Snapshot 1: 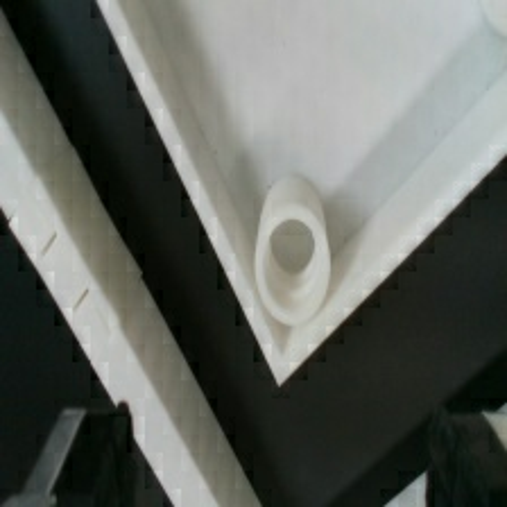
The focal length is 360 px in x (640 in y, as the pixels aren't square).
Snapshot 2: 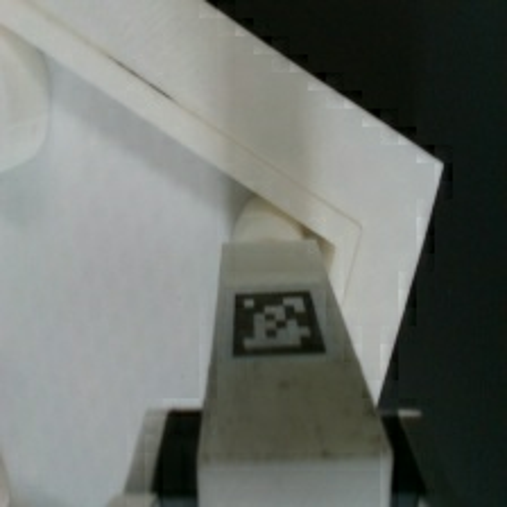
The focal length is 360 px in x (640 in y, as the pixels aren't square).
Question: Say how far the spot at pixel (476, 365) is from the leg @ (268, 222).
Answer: They're about 10.4 cm apart.

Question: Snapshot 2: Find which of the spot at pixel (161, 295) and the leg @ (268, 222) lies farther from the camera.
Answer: The spot at pixel (161, 295), by depth.

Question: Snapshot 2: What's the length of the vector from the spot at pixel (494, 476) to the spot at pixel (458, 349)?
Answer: Approximately 4.2 cm.

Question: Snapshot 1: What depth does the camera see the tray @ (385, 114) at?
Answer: Around 16.6 cm.

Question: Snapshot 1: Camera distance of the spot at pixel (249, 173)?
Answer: About 17.7 cm.

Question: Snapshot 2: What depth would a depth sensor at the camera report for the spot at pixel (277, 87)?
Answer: The camera is 12.0 cm from the spot at pixel (277, 87).

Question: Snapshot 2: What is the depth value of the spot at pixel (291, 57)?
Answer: Estimated at 14.5 cm.

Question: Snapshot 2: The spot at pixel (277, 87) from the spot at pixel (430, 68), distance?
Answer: Around 6.7 cm.

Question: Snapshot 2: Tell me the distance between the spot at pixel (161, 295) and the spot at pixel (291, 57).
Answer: Looks like 8.2 cm.

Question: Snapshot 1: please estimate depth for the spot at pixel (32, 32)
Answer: 16.6 cm.

